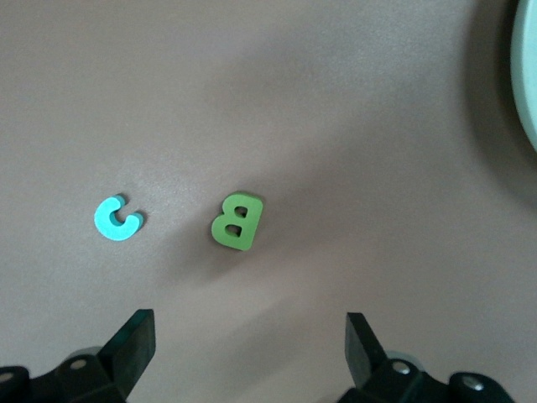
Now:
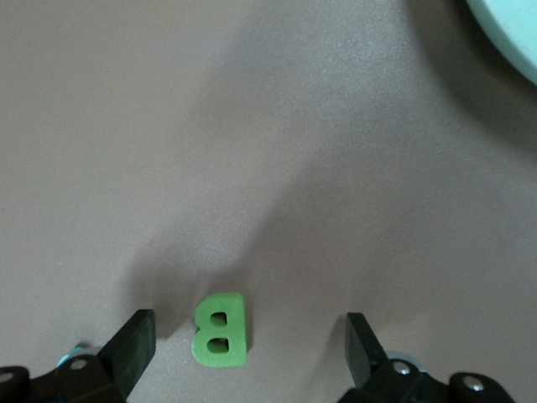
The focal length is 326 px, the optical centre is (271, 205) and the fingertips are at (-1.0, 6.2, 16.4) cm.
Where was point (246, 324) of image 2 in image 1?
[260, 222]
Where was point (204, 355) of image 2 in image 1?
[220, 234]
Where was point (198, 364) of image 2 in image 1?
[213, 239]
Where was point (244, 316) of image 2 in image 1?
[260, 216]
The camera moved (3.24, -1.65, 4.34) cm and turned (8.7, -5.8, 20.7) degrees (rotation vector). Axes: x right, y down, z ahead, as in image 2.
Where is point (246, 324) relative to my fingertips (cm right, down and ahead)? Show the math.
Same point in image 1: (260, 222)
Lens distortion: small
With the camera's turn undone = (260, 222) rotated by (-8.7, 5.8, -20.7) degrees = (308, 268)
Parallax in x = 308 − 246 = 62 px
Pixels from centre = 308 − 271 = 37 px
Depth = (focal length × move right − pixels from centre × move ahead) ÷ parallax = (326 × 3.24 − 37 × 4.34) ÷ 62 = (1056.24 − 160.58) ÷ 62 = 895.66 ÷ 62 = 14.4 cm
Right of the camera = (x − centre x) × depth ÷ focal length = (246 − 271) × 14.4 ÷ 326 = -1.1 cm
Down from the camera = (y − centre y) × depth ÷ focal length = (324 − 205) × 14.4 ÷ 326 = 5.3 cm
Offset = (right, down, depth) − fingertips = (-1.1, 5.3, 14.4) − (-1.0, 6.2, 16.4) = (-0.1, -0.9, -2.0) cm
If I closed now, would that point be between the fingertips? maybe
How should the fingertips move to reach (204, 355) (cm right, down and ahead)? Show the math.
Same point in image 1: (220, 234)
Lens distortion: small
With the camera's turn undone = (220, 234) rotated by (-8.7, 5.8, -20.7) degrees = (275, 294)
Parallax in x = 275 − 204 = 71 px
Pixels from centre = 275 − 271 = 4 px
Depth = (focal length × move right − pixels from centre × move ahead) ÷ parallax = (326 × 3.24 − 4 × 4.34) ÷ 71 = (1056.24 − 17.36) ÷ 71 = 1038.88 ÷ 71 = 14.6 cm
Right of the camera = (x − centre x) × depth ÷ focal length = (204 − 271) × 14.6 ÷ 326 = -3.0 cm
Down from the camera = (y − centre y) × depth ÷ focal length = (355 − 205) × 14.6 ÷ 326 = 6.7 cm
Offset = (right, down, depth) − fingertips = (-3.0, 6.7, 14.6) − (-1.0, 6.2, 16.4) = (-2.0, 0.5, -1.8) cm
If I closed now, would that point be between the fingertips? yes
